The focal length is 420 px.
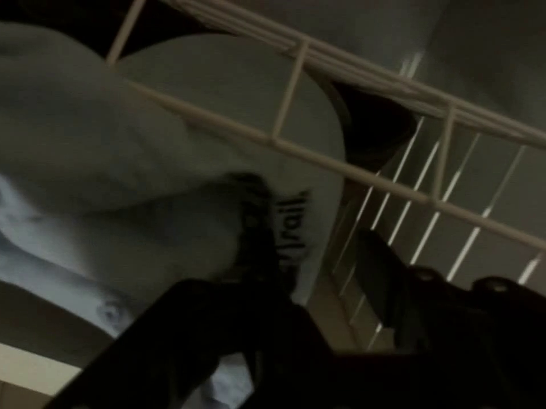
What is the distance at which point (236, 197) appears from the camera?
0.130 m

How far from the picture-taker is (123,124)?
100 mm

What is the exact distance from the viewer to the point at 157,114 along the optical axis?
4.16 inches

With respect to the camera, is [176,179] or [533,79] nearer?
[176,179]

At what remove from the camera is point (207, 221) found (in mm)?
125

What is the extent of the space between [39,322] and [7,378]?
25 mm

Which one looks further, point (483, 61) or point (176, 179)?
point (483, 61)

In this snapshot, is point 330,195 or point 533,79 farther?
point 533,79

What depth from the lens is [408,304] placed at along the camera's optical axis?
0.384 ft

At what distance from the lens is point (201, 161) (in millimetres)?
115

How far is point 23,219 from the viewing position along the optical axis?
0.101 meters

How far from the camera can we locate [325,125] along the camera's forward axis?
0.534 feet

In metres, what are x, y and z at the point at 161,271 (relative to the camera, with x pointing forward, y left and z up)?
(0.120, 0.033, -0.020)

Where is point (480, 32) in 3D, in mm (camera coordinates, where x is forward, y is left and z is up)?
(334, -158, 132)

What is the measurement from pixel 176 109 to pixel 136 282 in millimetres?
50

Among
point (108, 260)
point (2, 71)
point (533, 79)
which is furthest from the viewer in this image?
point (533, 79)

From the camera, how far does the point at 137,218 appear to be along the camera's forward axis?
0.387 feet

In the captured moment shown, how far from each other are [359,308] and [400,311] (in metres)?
0.167

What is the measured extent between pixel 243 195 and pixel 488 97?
235mm

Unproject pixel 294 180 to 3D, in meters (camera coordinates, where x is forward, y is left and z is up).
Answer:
(0.136, -0.007, 0.008)

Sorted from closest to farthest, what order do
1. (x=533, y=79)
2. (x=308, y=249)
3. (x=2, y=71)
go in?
(x=2, y=71) < (x=308, y=249) < (x=533, y=79)

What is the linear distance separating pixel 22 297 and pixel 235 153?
5.48 inches

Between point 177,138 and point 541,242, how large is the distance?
0.371 feet
